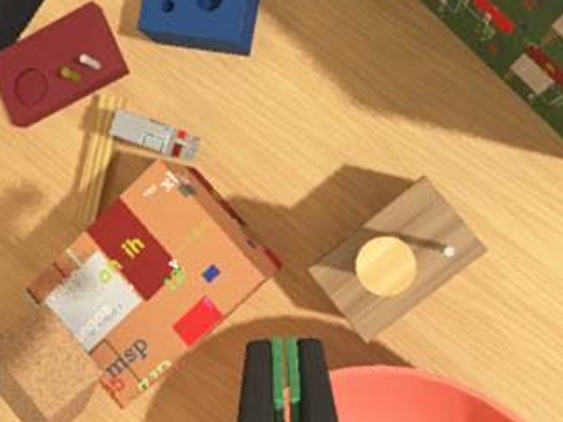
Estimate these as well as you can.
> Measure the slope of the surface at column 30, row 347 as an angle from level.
42°
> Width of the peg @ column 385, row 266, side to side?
2.3 centimetres
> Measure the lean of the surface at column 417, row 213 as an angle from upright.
90°
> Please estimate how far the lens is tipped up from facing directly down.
9°
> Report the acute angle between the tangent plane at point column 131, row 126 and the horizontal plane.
0°
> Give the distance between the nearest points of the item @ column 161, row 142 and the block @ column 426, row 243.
9.5 centimetres
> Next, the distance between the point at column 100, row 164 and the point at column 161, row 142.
6.5 centimetres
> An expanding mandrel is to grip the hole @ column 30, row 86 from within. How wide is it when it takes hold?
2.3 centimetres
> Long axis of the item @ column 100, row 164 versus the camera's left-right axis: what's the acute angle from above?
77°
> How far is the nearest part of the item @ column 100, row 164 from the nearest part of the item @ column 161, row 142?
1.5 centimetres
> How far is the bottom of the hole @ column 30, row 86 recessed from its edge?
0.5 centimetres
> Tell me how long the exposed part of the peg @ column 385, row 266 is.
5.3 centimetres
